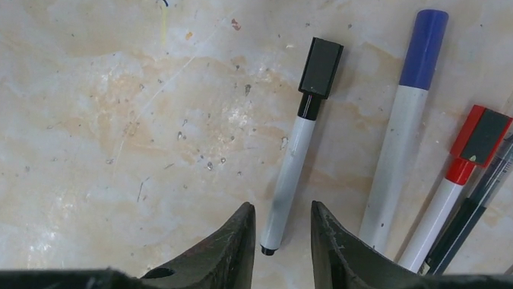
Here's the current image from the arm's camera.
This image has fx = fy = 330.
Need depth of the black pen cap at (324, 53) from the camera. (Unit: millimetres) 134mm
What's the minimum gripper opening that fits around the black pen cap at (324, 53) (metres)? 0.013m
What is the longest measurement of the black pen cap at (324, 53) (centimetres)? 2.2cm
